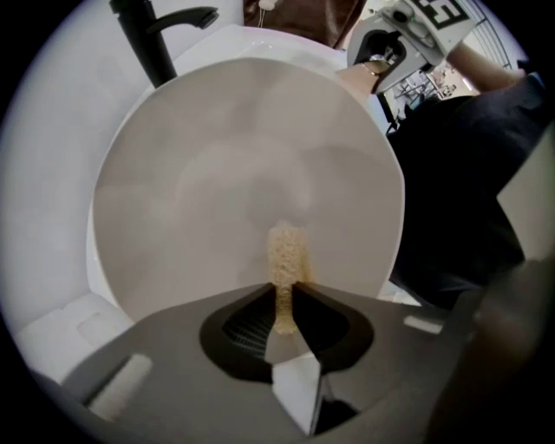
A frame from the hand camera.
Input: If I drew a straight line from the point at (274, 284) to the point at (183, 199), how long would it be (inches)? Tell me briefly.
Output: It's about 6.2 in.
Input: For the point at (367, 302) and the point at (219, 147), which is farther from the camera? Tell me briefly.
Output: The point at (219, 147) is farther.
Input: Of the point at (274, 284) and the point at (272, 141), which sits deeper in the scene? Tell me briefly.
Output: Probably the point at (272, 141).
